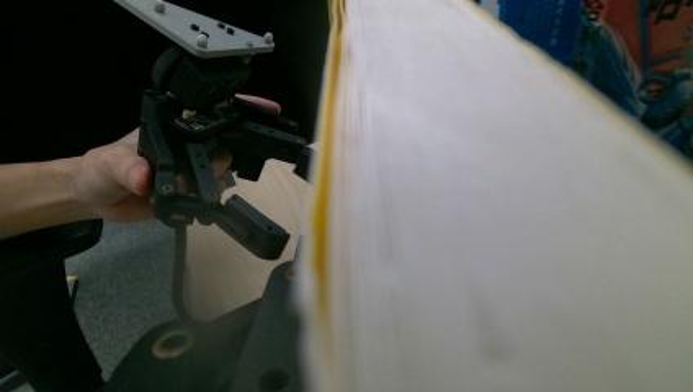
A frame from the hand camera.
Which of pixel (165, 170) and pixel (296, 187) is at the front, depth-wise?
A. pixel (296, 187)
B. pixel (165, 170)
B.
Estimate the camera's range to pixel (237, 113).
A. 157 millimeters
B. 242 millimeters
B.
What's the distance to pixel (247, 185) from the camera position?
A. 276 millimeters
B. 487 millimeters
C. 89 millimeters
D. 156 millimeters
B.
